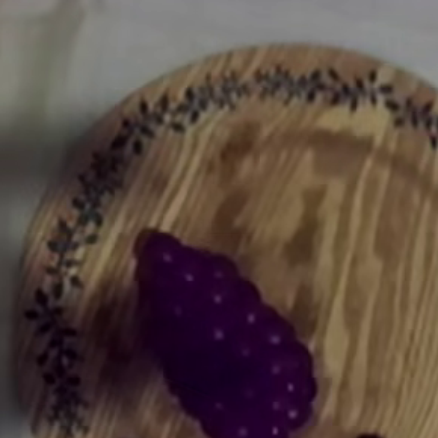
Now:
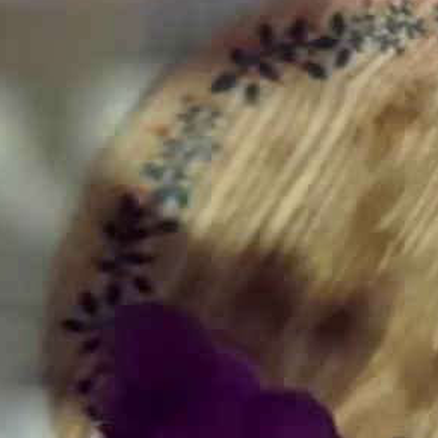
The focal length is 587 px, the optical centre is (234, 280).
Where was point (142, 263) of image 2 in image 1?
[75, 266]
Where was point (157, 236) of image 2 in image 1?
[84, 247]
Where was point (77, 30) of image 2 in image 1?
[21, 117]
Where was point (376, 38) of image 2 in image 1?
[216, 100]
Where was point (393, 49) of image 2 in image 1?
[228, 105]
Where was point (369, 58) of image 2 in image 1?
[212, 114]
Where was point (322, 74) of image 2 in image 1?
[182, 129]
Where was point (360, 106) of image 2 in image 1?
[209, 147]
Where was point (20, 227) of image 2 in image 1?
out of view
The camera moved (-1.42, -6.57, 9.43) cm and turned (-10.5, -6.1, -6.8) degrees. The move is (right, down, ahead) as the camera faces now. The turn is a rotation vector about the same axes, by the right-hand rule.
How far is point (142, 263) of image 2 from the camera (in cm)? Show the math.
In image 1: (75, 266)
Lens distortion: too large to triangulate
Depth ≈ 21.4 cm
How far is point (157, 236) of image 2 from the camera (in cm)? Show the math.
In image 1: (84, 247)
Lens distortion: too large to triangulate
Depth ≈ 21.2 cm
